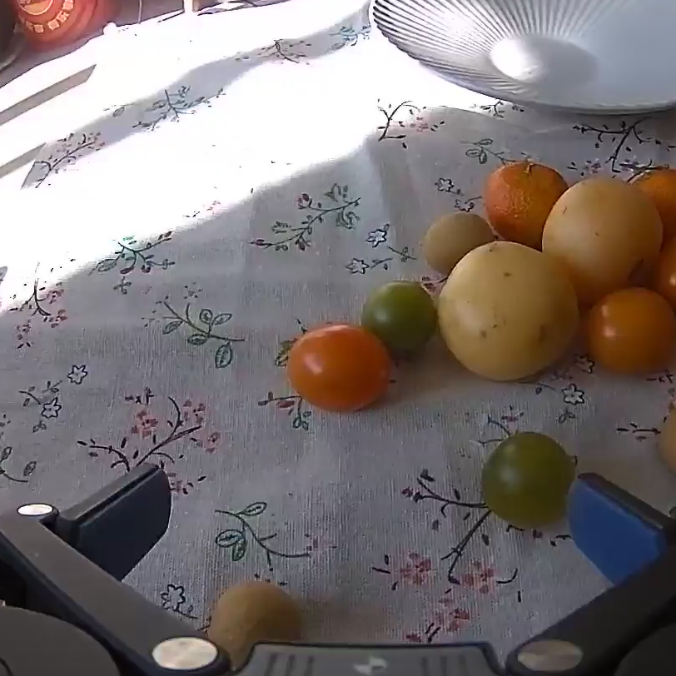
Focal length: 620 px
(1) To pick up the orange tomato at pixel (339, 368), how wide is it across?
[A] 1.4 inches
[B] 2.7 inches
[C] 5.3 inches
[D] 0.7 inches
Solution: [A]
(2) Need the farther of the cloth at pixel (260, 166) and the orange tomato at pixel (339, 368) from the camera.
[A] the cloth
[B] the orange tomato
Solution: [A]
